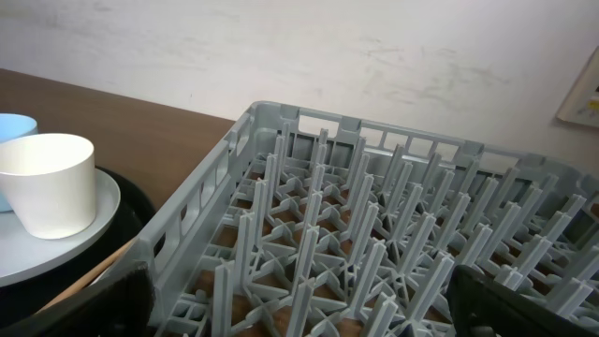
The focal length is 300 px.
Operator: Is the left half of the image free of the part of the plate at 32,256?
Robot: no
Operator: In which direction, right or left, would the cup travel across the frame if it were brought toward the middle?
Robot: right
Operator: If the goal is to get the plate at 32,256 farther from the photo's vertical midline, should I tap its right or left side?
Robot: right
